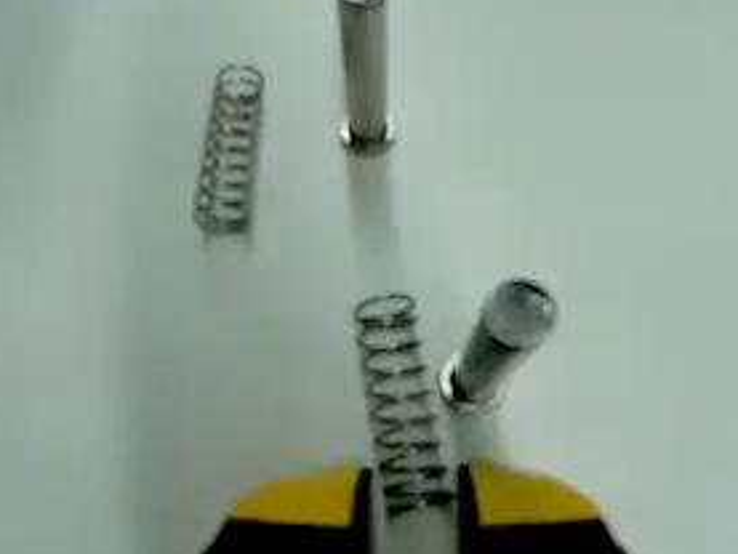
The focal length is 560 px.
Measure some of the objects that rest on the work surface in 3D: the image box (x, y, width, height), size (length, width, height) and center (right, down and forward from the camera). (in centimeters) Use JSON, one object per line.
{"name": "silver metal pin", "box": [440, 280, 117, 133], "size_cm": [1.2, 1.2, 5.8], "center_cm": [2.3, 1.7, 11.0]}

